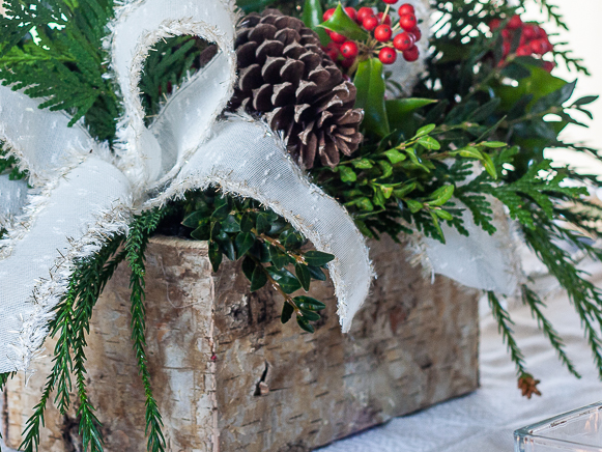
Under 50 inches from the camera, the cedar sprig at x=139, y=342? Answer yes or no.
yes

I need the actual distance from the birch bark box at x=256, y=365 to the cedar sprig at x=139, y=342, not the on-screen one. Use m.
0.071 meters

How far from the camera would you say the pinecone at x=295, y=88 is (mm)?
669 millimeters

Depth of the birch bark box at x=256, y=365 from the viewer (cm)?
68.1 centimeters

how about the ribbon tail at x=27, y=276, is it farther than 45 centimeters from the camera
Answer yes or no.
yes

